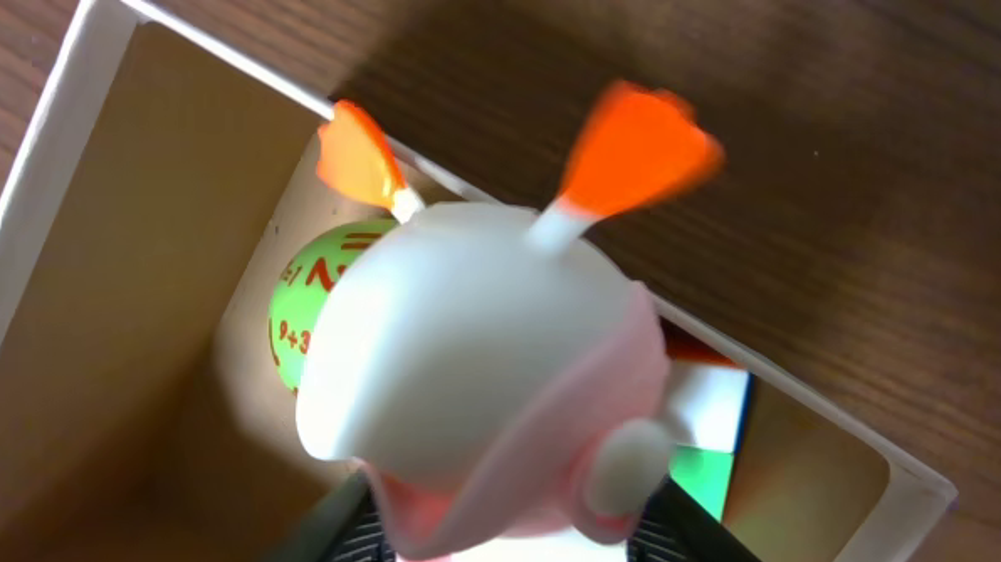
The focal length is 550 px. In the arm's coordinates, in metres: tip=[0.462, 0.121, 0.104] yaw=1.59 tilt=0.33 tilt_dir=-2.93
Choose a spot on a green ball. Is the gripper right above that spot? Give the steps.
Green ball: at (311, 274)
Where the gripper would land: (509, 499)
Gap right in the image ≈ -0.056 m
Gap up in the image ≈ 0.037 m
Image right, in the arm's axes = (cos(yaw), sin(yaw)) = (cos(1.59), sin(1.59)) = (-0.019, 1.000)
Image up, in the arm's axes = (-sin(yaw), cos(yaw)) = (-1.000, -0.019)
Move = gap right × image right + gap up × image up = -0.056 × (-0.019, 1.000) + 0.037 × (-1.000, -0.019) = (-0.036, -0.057) m
Goal = tip + move = (0.462, 0.121) + (-0.036, -0.057) = (0.426, 0.064) m
Distance to move = √((-0.036)² + (-0.057)²) = 0.067 m
Lined up (within 0.02 m)? 0.067 ≥ 0.02, so no
